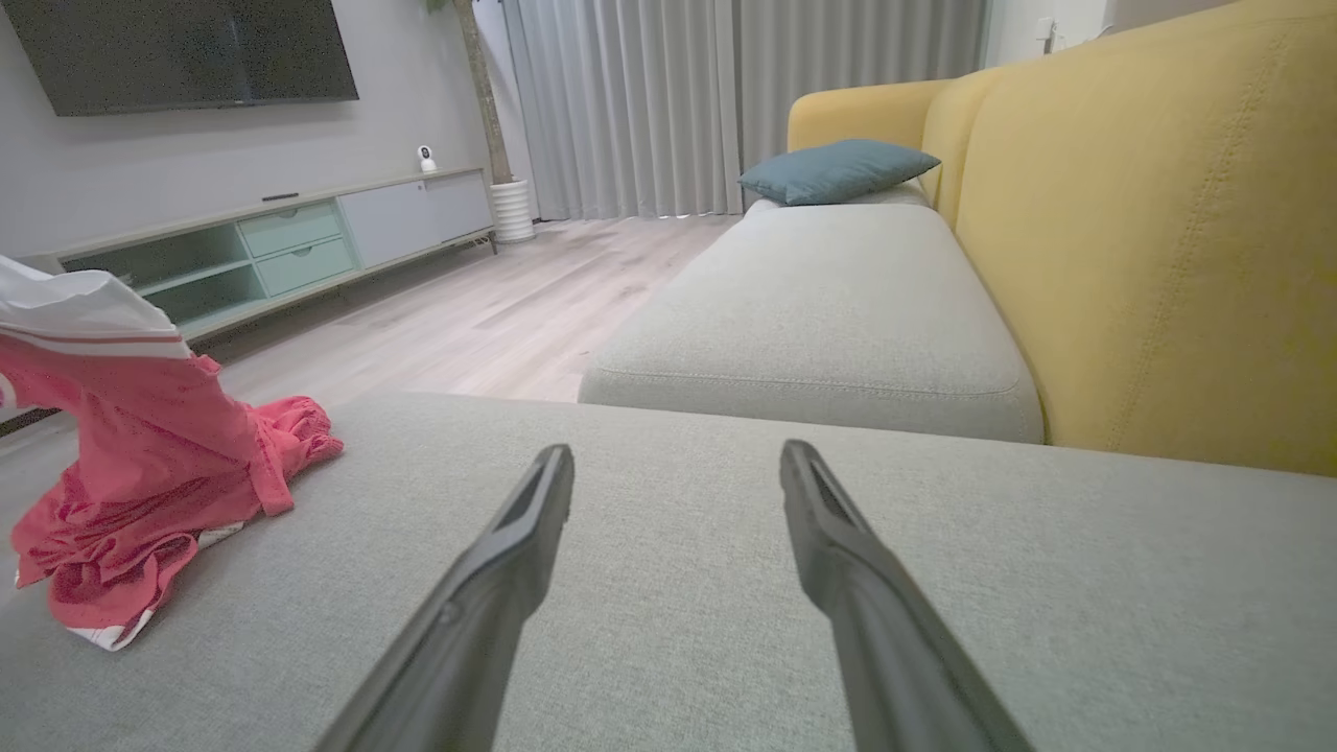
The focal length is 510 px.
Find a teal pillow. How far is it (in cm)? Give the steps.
Position in the image: (828, 173)
Edge pixels: (752, 190), (925, 153)
Size in the image = √((925 - 752)² + (190 - 153)²) = 177 px
Actual size ≈ 52.4 cm
Depth = focal length × actual size / size in the image = 510 × 52.4 / 177 = 151.0 cm
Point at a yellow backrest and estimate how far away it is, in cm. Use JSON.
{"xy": [1149, 210], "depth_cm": 40.8}
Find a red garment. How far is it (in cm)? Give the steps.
Position in the image: (192, 455)
Edge pixels: (153, 610), (173, 359)
Size in the image = √((173 - 153)² + (610 - 359)²) = 252 px
Actual size ≈ 16.0 cm
Depth = focal length × actual size / size in the image = 510 × 16.0 / 252 = 32.4 cm
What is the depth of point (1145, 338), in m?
0.428
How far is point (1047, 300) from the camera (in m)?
0.601
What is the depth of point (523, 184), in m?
3.355
